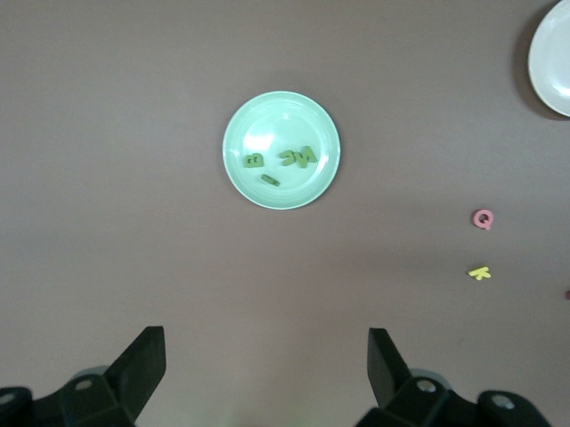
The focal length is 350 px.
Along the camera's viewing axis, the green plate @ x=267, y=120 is 60 cm out.
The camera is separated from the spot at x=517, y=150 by 60 cm.
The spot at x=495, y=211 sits 61 cm from the camera.
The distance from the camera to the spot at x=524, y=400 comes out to 10 cm.
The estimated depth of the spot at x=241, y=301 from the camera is 66 cm.
